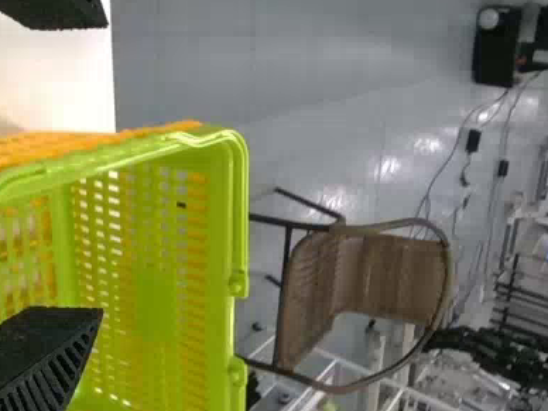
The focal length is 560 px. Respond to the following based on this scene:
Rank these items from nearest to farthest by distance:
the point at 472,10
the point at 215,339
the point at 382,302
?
the point at 215,339 → the point at 382,302 → the point at 472,10

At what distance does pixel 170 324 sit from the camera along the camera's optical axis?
0.502 metres

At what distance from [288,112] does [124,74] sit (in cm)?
82.9

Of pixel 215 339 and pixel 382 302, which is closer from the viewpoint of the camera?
pixel 215 339

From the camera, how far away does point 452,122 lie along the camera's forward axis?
4.007 metres

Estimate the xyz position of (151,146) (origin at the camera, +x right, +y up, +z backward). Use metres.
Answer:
(-0.075, 0.037, -0.346)

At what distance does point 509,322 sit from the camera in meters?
7.278

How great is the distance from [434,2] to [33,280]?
3163mm

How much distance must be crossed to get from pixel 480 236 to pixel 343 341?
123.60 inches

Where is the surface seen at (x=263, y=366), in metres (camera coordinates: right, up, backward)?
(-0.031, -0.506, -1.792)

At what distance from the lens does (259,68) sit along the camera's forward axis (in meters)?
1.949

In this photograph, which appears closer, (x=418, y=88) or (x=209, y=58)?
(x=209, y=58)

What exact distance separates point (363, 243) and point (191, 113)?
730 mm

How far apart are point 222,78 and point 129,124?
0.397 meters

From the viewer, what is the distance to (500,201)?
627.6cm

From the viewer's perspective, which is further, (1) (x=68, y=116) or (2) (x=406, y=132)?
(2) (x=406, y=132)

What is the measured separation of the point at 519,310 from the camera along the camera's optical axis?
23.960 ft

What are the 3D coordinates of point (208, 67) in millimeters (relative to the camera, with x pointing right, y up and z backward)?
(-206, 437, -1736)

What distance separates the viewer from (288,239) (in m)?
1.660

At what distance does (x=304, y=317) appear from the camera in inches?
69.93

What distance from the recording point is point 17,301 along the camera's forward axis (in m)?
0.518

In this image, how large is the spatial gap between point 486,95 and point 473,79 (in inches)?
21.55

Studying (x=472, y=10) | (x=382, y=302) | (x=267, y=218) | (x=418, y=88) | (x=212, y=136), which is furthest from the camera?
(x=472, y=10)
